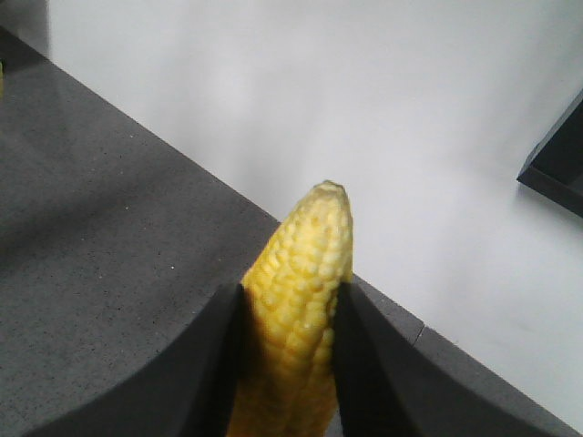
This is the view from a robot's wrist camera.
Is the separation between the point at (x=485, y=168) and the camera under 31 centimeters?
No.

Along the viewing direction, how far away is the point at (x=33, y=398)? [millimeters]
About 478 millimeters.

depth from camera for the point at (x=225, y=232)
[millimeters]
About 695 millimeters.

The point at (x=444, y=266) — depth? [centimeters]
About 59.7 centimeters.

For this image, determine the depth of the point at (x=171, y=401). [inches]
About 2.6 inches.

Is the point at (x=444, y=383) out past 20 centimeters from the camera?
No.

